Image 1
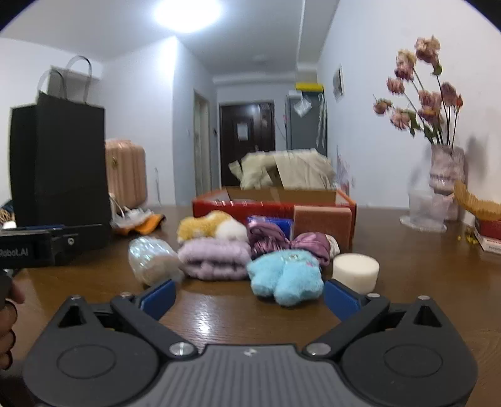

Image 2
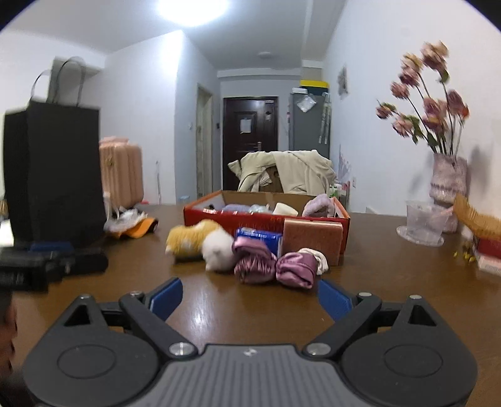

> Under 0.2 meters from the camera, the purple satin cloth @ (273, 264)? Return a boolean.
False
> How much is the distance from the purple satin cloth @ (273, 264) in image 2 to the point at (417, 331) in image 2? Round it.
Around 0.27 meters
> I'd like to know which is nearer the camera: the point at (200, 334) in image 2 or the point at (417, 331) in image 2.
The point at (417, 331) in image 2
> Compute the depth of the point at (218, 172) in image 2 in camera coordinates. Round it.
Around 4.78 meters
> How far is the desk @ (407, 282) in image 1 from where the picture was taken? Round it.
Around 0.27 meters
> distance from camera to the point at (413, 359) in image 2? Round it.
Around 0.04 meters
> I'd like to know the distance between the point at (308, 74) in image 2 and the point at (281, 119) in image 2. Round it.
Around 1.35 meters
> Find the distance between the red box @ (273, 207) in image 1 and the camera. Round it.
Around 0.44 meters
